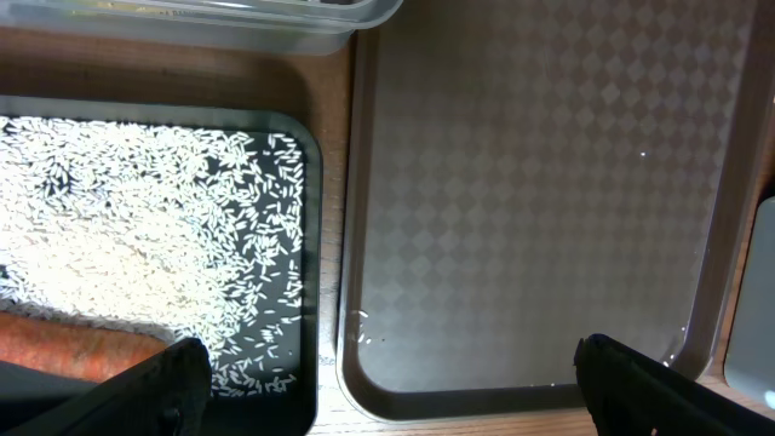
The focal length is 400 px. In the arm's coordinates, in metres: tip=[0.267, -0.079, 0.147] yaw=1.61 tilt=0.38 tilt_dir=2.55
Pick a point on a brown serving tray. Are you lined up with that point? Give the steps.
Brown serving tray: at (561, 119)
Going straight down, the gripper lands at: (332, 235)
Gap right in the image ≈ 0.153 m
Gap up in the image ≈ 0.075 m
Image right, in the arm's axes = (cos(yaw), sin(yaw)) = (cos(1.61), sin(1.61)) = (-0.039, 0.999)
Image up, in the arm's axes = (-sin(yaw), cos(yaw)) = (-0.999, -0.039)
Move = gap right × image right + gap up × image up = 0.153 × (-0.039, 0.999) + 0.075 × (-0.999, -0.039) = (-0.081, 0.150) m
New position = tip + move = (0.267, -0.079) + (-0.081, 0.150) = (0.186, 0.071) m
Distance to move = √((-0.081)² + 0.150²) = 0.170 m
Lined up (within 0.02 m)? 0.170 ≥ 0.02, so no
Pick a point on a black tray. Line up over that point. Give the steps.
Black tray: at (33, 391)
Going straight down, the gripper lands at: (332, 235)
Gap right in the image ≈ -0.167 m
Gap up in the image ≈ -0.084 m
Image right, in the arm's axes = (cos(yaw), sin(yaw)) = (cos(1.61), sin(1.61)) = (-0.039, 0.999)
Image up, in the arm's axes = (-sin(yaw), cos(yaw)) = (-0.999, -0.039)
Move = gap right × image right + gap up × image up = -0.167 × (-0.039, 0.999) + (-0.084) × (-0.999, -0.039) = (0.090, -0.164) m
New position = tip + move = (0.267, -0.079) + (0.090, -0.164) = (0.357, -0.243) m
Distance to move = √(0.090² + (-0.164)²) = 0.187 m
Lined up before the move (within 0.02 m)? 0.187 ≥ 0.02, so no
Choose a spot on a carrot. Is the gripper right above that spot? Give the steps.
Carrot: at (74, 351)
Going straight down, the gripper lands at: (332, 235)
Gap right in the image ≈ -0.138 m
Gap up in the image ≈ -0.055 m
Image right, in the arm's axes = (cos(yaw), sin(yaw)) = (cos(1.61), sin(1.61)) = (-0.039, 0.999)
Image up, in the arm's axes = (-sin(yaw), cos(yaw)) = (-0.999, -0.039)
Move = gap right × image right + gap up × image up = -0.138 × (-0.039, 0.999) + (-0.055) × (-0.999, -0.039) = (0.060, -0.136) m
New position = tip + move = (0.267, -0.079) + (0.060, -0.136) = (0.327, -0.215) m
Distance to move = √(0.060² + (-0.136)²) = 0.149 m
Lined up (within 0.02 m)? 0.149 ≥ 0.02, so no
